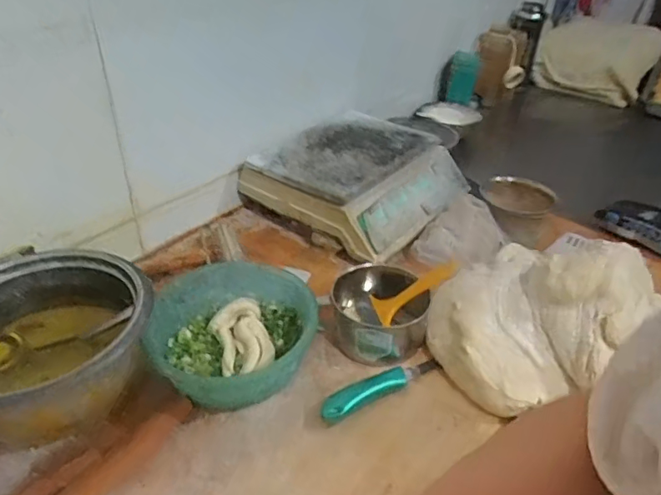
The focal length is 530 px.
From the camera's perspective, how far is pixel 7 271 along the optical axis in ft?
2.281

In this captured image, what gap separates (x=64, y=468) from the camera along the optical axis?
1.910ft

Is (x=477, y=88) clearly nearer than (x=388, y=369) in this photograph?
No

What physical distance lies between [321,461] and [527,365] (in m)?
0.279

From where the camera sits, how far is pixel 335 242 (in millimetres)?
908

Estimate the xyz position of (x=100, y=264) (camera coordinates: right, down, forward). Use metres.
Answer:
(-0.307, 0.023, 0.715)

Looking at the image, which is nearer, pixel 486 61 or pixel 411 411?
pixel 411 411

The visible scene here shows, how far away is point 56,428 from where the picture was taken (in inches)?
23.87

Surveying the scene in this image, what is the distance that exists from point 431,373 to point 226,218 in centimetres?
48.5

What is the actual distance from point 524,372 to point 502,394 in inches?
1.68

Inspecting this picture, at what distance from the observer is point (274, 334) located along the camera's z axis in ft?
2.469

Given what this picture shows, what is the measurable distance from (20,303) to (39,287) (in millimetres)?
32

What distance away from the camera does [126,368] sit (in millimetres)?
631

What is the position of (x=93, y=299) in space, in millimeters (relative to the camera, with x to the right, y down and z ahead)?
(-333, 73, 751)

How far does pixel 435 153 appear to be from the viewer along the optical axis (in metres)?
0.995

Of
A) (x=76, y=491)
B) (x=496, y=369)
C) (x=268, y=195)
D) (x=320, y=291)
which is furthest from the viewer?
(x=268, y=195)

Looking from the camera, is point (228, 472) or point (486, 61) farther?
point (486, 61)

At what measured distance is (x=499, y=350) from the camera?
2.185ft

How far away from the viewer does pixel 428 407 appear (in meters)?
0.684

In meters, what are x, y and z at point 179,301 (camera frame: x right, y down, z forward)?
(-0.212, 0.076, 0.749)

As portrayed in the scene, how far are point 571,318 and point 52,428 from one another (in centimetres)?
62.8

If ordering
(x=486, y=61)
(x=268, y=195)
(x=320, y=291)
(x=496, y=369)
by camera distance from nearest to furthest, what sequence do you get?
(x=496, y=369) < (x=320, y=291) < (x=268, y=195) < (x=486, y=61)

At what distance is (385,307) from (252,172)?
14.36 inches
